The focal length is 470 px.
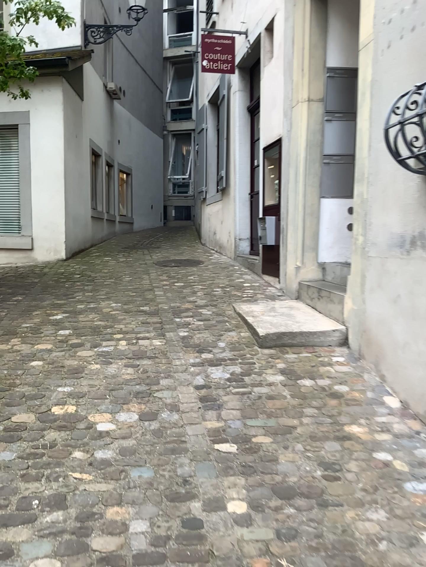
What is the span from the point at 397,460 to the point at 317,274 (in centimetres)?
256

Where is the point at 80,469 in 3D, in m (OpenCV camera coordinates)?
(-0.57, 0.83, 2.04)

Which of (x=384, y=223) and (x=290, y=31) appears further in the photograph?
(x=290, y=31)

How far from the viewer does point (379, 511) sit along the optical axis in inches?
73.6

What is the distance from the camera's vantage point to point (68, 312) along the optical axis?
418cm

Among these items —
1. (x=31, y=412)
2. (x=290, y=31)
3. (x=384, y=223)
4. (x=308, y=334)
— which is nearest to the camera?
(x=31, y=412)

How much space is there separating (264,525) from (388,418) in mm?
1086

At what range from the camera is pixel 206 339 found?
3.57 m

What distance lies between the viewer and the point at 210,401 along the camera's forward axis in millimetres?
2662

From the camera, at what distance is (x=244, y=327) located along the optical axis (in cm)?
381

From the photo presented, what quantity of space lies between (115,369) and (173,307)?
4.64 ft

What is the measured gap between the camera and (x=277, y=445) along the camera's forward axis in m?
2.28

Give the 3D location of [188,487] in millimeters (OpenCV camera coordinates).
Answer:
(-98, 874, 1966)

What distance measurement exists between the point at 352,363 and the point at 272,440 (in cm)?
109

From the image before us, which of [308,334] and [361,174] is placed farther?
[308,334]

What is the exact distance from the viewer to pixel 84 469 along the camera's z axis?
2043 millimetres

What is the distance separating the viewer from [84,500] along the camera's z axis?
187cm

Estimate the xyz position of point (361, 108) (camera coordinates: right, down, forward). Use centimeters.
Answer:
(99, -112, 312)

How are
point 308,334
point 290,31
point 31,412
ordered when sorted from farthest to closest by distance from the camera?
point 290,31, point 308,334, point 31,412

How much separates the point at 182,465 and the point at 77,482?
1.47ft

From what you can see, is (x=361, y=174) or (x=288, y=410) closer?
(x=288, y=410)

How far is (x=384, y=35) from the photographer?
2902 millimetres

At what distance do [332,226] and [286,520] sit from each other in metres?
3.30
